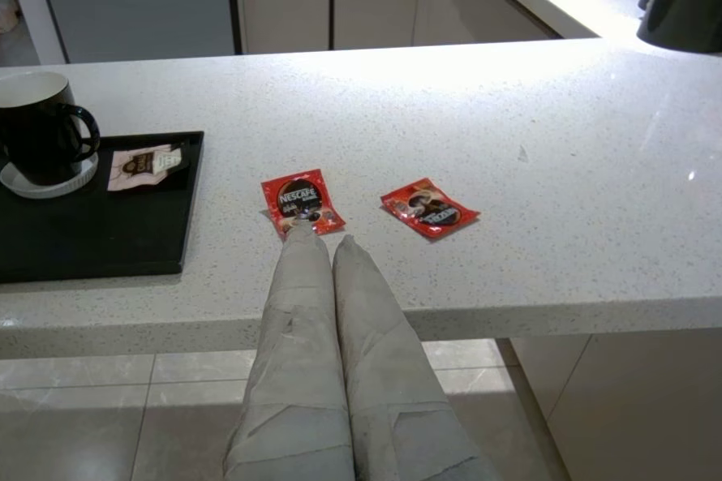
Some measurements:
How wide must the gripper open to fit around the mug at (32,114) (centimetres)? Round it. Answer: 9 centimetres.
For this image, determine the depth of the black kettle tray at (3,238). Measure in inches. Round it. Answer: 20 inches.
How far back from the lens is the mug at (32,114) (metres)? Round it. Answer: 0.50 metres.
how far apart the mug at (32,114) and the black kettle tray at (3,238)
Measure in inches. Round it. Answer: 5 inches.
